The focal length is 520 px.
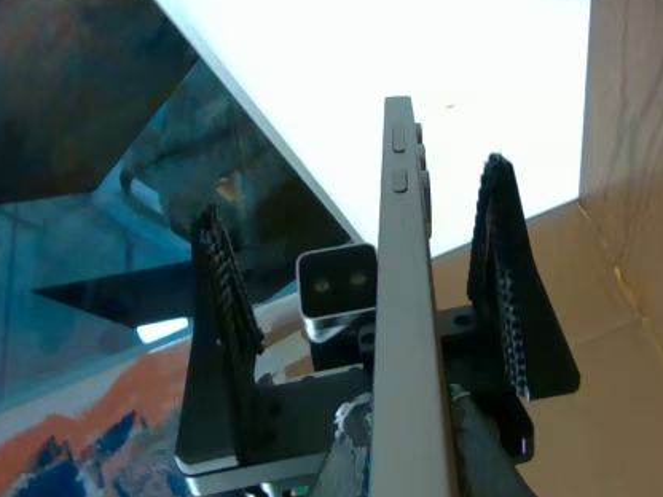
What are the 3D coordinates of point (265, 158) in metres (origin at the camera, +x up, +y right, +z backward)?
(0.108, -0.077, -0.633)

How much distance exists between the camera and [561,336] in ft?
0.510

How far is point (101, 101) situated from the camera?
524 mm

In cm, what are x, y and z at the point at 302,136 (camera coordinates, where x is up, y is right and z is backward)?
(12.6, -3.1, -58.8)

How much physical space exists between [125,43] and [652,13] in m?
0.447

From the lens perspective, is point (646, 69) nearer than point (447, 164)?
Yes

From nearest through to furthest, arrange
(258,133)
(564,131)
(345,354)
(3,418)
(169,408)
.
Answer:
(345,354), (258,133), (564,131), (169,408), (3,418)

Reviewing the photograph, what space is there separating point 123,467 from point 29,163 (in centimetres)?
57.3

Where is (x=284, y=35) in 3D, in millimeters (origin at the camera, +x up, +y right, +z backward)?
(194, -41, -477)

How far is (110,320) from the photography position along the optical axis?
0.901 meters

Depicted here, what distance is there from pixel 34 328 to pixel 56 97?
492 mm

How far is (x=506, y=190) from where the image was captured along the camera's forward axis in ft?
0.517

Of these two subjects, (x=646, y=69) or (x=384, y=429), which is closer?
(x=384, y=429)

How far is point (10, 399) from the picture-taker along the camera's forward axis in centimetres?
107.7

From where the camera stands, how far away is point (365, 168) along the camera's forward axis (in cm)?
65.4

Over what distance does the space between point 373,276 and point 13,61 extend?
404 millimetres

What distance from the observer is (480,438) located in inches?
2.88

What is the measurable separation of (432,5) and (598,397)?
570mm

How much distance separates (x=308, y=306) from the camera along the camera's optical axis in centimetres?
25.1

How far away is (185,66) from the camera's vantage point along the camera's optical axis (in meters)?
0.504

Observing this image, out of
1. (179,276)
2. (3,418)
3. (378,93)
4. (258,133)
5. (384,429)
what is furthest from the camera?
(3,418)

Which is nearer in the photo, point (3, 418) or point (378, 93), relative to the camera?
point (378, 93)

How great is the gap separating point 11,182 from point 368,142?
38.8 cm
